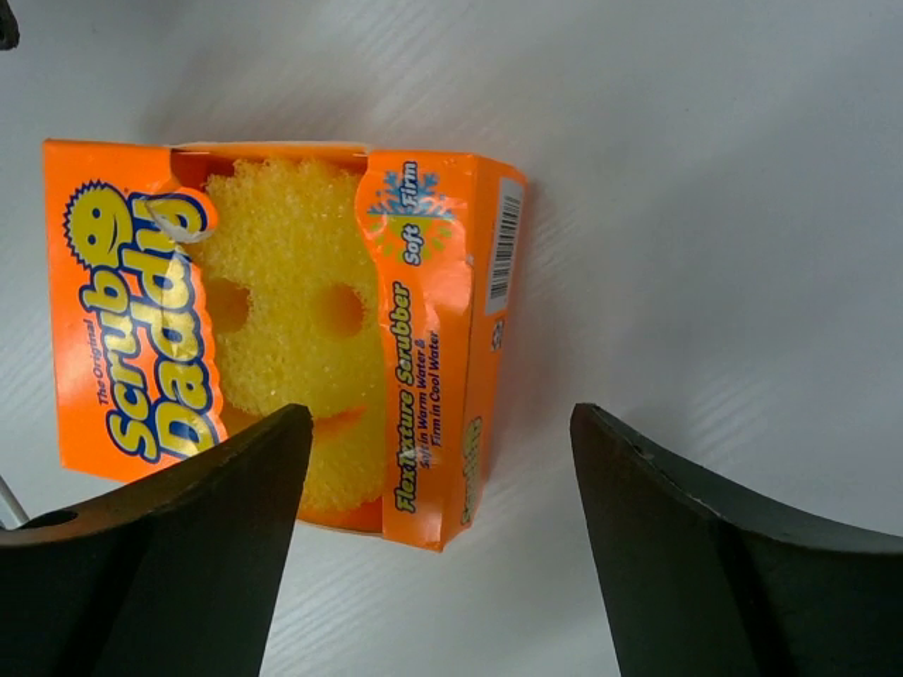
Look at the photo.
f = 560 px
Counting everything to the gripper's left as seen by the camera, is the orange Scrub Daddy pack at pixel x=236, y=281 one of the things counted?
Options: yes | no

yes

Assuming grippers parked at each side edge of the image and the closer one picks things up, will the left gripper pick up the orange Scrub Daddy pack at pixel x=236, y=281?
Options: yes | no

yes

